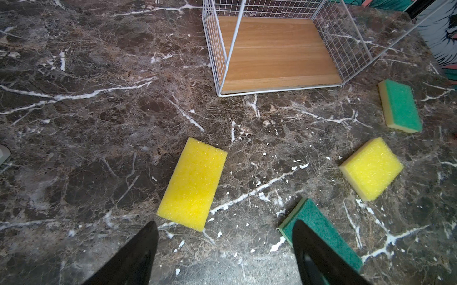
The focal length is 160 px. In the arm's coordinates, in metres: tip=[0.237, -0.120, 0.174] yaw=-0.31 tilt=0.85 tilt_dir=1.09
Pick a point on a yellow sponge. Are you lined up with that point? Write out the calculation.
Yellow sponge: at (186, 202)
Where the gripper would land, going straight down: (202, 215)
Offset right in the image ~ -0.023 m
Offset up in the image ~ 0.017 m
Image right, in the arm's axes = (cos(yaw), sin(yaw)) = (cos(-0.31), sin(-0.31)) = (0.952, -0.305)
Image up, in the arm's axes = (-sin(yaw), cos(yaw)) = (0.305, 0.952)
Move = offset right * image right + offset up * image up = -0.023 * (0.952, -0.305) + 0.017 * (0.305, 0.952) = (-0.017, 0.023) m
New position = tip + move = (0.237, -0.120) + (-0.017, 0.023) = (0.220, -0.097) m
Distance to move = sqrt((-0.017)**2 + 0.023**2) = 0.029 m
Lined up (within 0.02 m)? 0.029 >= 0.02, so no
